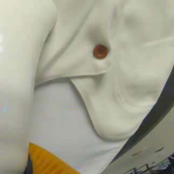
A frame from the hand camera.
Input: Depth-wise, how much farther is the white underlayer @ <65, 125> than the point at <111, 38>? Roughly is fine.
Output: 4 cm
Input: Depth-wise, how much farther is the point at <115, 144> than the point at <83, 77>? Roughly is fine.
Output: 9 cm
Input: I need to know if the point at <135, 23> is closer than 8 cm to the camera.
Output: nope
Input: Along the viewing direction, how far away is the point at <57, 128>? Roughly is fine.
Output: 22 cm
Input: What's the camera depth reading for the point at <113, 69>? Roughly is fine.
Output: 20 cm
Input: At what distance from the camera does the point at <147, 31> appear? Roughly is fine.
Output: 20 cm
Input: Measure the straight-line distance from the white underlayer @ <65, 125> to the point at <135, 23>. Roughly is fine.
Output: 16 cm
